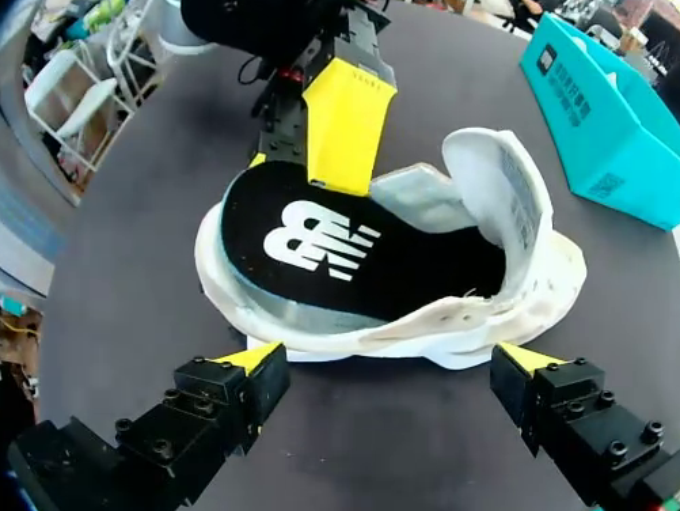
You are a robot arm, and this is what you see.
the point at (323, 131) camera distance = 3.6 in
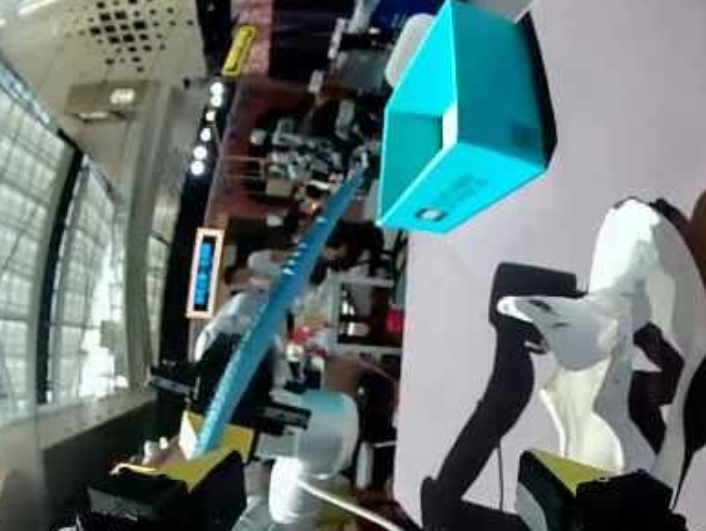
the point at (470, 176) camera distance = 20.8 in
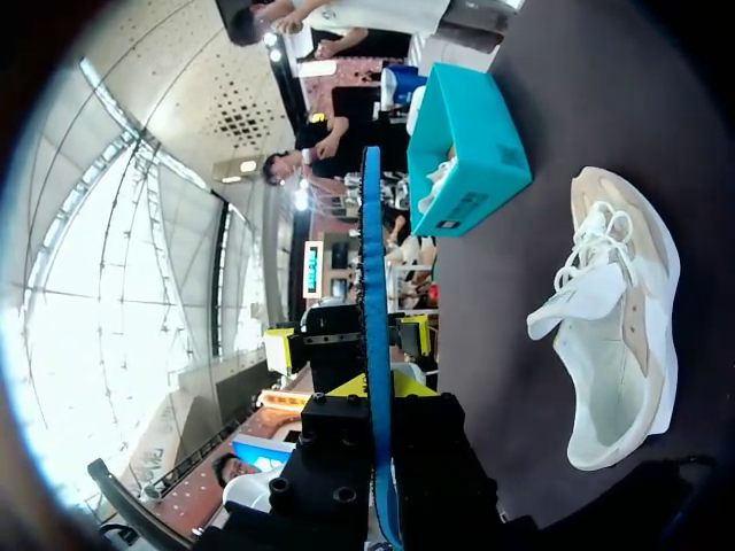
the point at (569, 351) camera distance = 6.2 in
